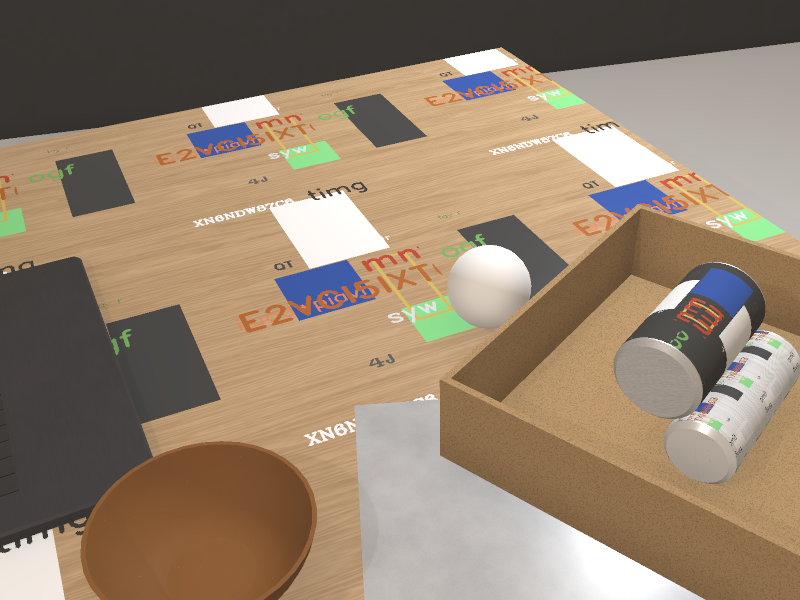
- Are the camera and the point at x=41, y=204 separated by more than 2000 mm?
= No.
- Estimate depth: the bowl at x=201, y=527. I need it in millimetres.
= 626
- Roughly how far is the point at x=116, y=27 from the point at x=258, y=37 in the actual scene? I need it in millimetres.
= 414
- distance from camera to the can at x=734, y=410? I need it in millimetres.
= 634
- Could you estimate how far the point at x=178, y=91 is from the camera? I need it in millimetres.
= 2823
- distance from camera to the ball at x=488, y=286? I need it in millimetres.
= 758
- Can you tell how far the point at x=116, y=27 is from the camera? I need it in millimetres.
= 2672
